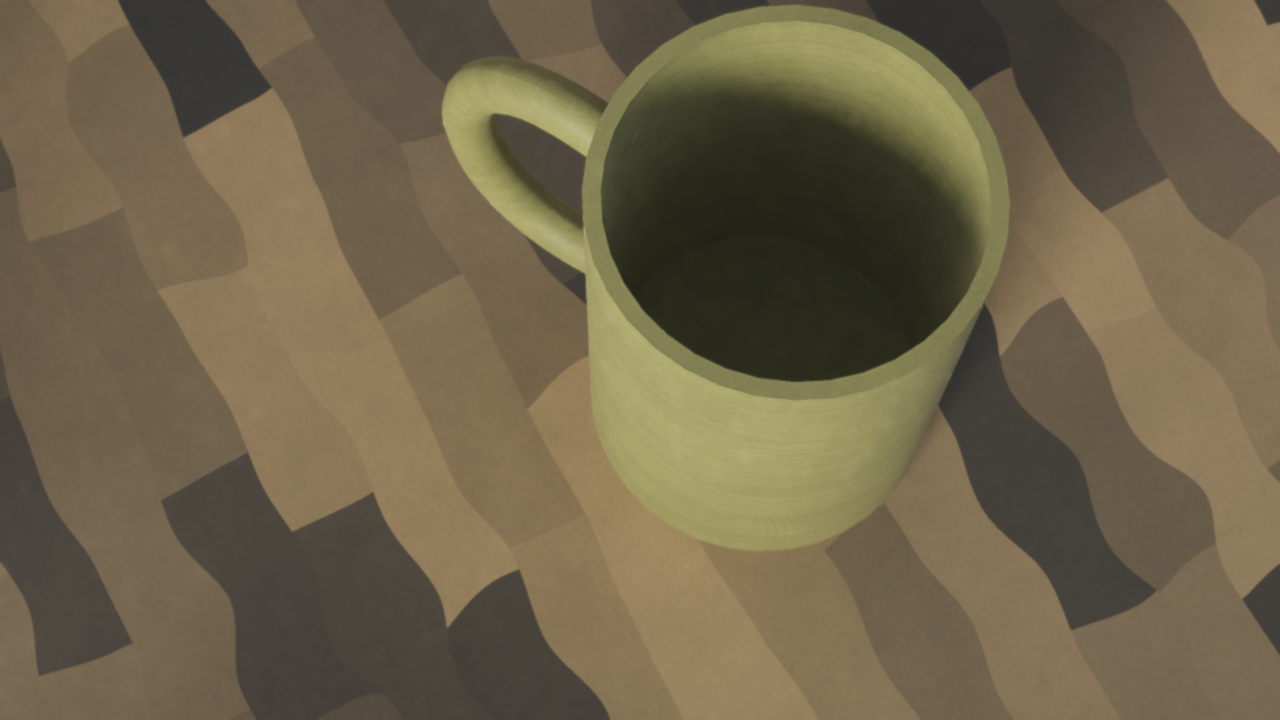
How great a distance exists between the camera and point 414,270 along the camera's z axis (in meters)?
0.457

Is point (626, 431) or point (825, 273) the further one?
point (825, 273)

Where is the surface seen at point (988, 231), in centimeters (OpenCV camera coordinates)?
(5.6, -2.1, 35.4)

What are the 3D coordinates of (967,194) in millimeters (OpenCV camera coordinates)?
(56, -28, 373)

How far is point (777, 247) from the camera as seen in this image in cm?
45.5

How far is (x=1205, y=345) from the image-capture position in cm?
45.3

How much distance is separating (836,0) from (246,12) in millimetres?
128

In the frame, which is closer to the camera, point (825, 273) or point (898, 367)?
point (898, 367)

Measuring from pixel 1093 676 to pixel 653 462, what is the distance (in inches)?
3.91

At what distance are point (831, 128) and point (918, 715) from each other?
0.381ft

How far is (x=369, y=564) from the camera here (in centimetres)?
43.7

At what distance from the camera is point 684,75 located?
1.221 ft

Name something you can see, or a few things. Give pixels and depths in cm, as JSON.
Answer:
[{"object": "mug", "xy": [759, 257], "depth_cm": 45.4}]

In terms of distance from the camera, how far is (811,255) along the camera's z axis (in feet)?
1.490

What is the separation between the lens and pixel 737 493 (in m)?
0.399

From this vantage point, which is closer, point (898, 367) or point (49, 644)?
point (898, 367)

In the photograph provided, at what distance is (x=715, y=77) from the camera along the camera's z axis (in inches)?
14.94

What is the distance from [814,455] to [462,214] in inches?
4.68
